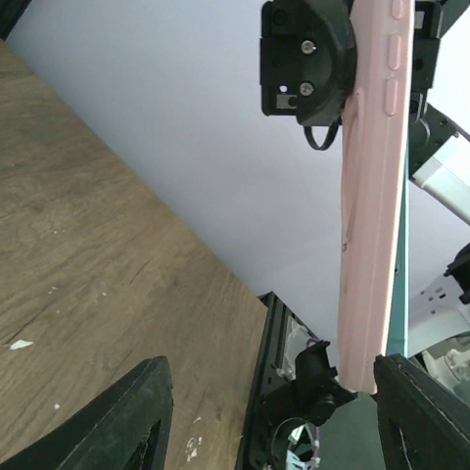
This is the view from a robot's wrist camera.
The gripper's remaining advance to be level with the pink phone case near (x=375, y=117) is 0.046 meters.
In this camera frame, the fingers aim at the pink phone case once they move up.
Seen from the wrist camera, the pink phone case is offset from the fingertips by 0.030 meters right.
